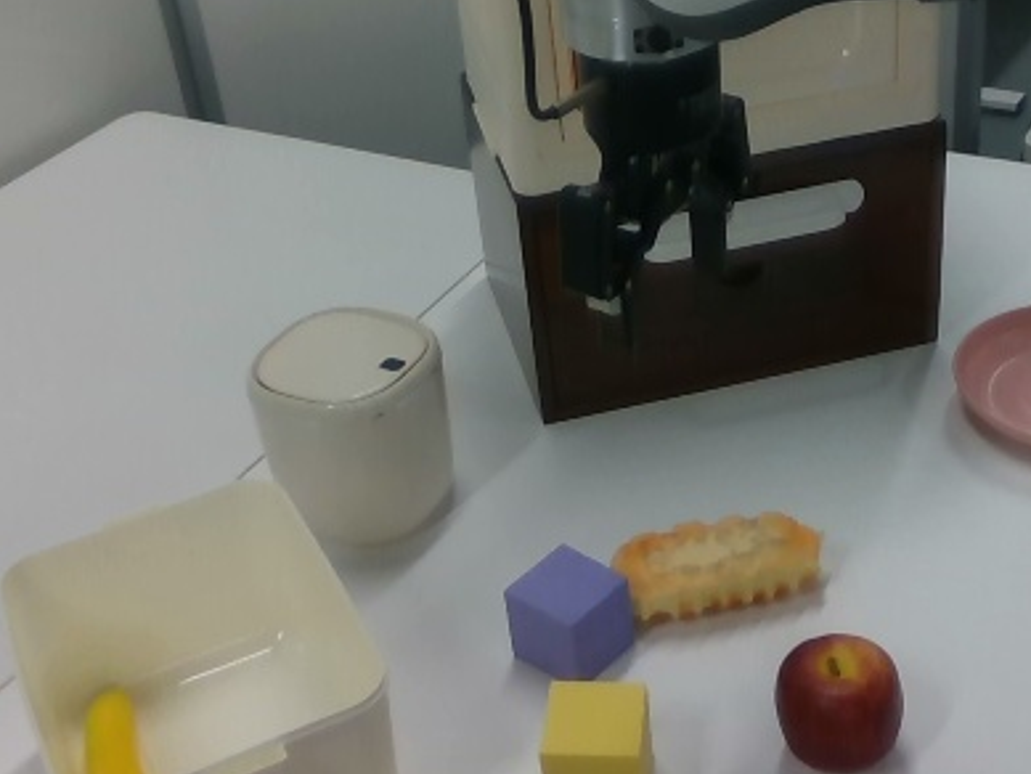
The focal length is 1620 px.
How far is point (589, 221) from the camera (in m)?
0.831
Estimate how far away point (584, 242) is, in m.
0.839
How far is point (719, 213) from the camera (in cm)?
93.4
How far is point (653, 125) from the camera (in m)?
0.826
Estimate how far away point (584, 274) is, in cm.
85.4
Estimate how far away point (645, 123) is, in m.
0.825
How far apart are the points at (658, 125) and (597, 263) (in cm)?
7.8
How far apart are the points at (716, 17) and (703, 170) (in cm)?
21.8
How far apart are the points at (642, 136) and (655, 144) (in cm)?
0.8
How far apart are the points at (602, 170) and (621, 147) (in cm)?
2.0
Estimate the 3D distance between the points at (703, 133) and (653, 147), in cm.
2.8
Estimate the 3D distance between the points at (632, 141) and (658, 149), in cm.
1.4
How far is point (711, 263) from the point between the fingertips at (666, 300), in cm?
4.4
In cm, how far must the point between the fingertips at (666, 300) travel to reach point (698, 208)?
5.8
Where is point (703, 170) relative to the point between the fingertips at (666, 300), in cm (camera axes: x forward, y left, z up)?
-4.4, -1.8, 7.1
